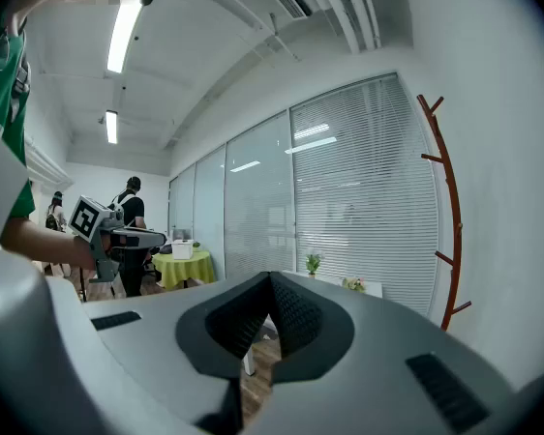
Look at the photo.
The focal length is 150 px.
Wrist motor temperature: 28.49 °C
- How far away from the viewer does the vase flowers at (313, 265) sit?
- The camera is 0.883 m from the vase flowers at (313, 265).
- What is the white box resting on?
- The white box is on the table with the yellow-green tablecloth.
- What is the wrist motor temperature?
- The wrist motor temperature is 28.49 °C.
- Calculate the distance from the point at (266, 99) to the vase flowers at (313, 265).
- Looks like 1.883 m.
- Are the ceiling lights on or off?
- On
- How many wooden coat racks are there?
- One
